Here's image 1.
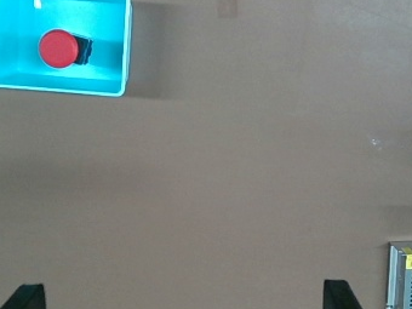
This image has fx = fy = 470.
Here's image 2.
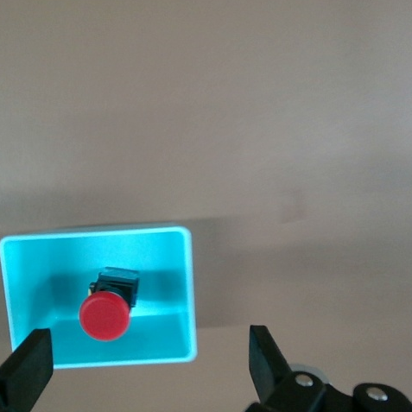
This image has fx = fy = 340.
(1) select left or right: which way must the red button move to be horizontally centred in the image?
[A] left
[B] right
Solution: [B]
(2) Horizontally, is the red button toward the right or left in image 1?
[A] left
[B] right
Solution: [A]
